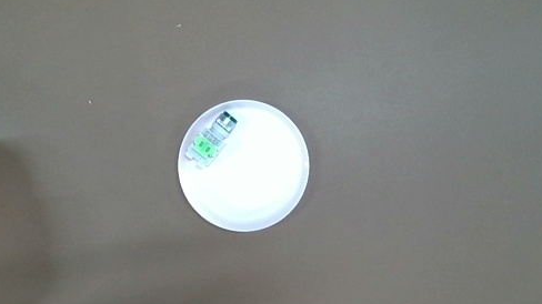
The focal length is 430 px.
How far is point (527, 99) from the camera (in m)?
0.603
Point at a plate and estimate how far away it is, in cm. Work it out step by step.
Position in the image: (252, 184)
Endpoints: (178, 165), (309, 165)
Span in pixels = 309 - 178 = 131 px
Physical span ≈ 18.6 cm
Distance from the camera = focal length × physical span / span in pixels = 430 × 18.6 / 131 = 61.1 cm
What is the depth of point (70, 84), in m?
0.611
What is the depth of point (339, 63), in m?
0.602
